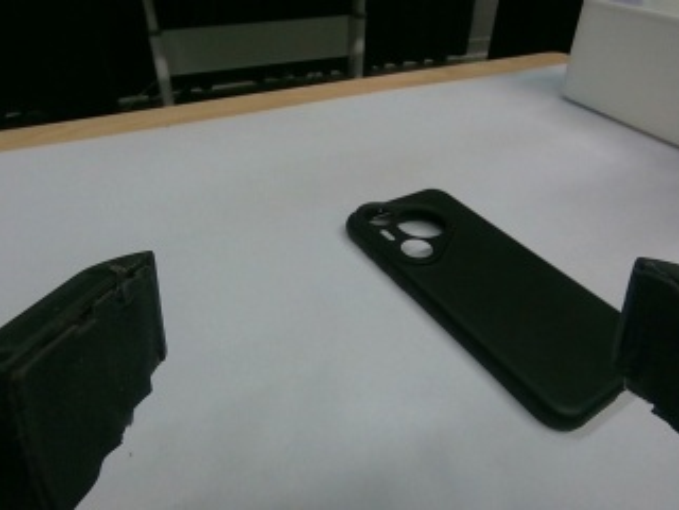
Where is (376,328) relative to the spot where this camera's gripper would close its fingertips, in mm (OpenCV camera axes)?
(7, 28, 108)

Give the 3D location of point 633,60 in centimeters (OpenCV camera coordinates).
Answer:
(25.7, -17.0, 39.6)

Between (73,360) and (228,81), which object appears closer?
(73,360)

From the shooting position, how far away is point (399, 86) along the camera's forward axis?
54.5 centimetres

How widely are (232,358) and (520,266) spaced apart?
15.6 centimetres

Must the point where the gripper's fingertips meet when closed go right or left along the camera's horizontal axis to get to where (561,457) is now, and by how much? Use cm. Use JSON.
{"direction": "right", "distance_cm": 7.3}

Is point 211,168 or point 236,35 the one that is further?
point 236,35

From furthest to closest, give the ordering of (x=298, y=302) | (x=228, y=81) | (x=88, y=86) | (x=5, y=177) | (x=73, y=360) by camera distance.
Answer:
(x=228, y=81), (x=88, y=86), (x=5, y=177), (x=298, y=302), (x=73, y=360)

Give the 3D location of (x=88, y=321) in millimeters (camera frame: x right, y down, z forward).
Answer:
(-36, 10, 67)

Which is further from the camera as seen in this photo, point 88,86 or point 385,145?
point 88,86

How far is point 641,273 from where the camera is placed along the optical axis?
8.2 cm

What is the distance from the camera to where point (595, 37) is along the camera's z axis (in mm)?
419

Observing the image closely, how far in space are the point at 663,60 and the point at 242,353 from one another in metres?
0.409

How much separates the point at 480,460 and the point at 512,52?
1.556 meters

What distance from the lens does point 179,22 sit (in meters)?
1.558

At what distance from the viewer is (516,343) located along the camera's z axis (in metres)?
0.204

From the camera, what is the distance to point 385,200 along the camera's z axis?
1.018 feet

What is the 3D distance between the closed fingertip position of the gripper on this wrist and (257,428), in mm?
98

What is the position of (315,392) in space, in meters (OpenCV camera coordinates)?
(-0.010, 0.057, 0.192)

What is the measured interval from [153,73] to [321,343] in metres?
1.738

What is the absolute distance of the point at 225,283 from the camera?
24.2 cm

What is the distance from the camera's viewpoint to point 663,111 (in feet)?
1.272

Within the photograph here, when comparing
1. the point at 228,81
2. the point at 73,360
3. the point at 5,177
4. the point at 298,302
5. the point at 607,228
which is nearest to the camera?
the point at 73,360

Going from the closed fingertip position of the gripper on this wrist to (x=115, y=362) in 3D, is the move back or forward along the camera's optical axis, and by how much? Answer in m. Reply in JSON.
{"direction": "back", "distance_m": 0.040}

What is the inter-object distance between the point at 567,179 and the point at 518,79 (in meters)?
0.232

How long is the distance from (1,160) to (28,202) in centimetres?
7.5

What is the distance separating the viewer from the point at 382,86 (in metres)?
0.545
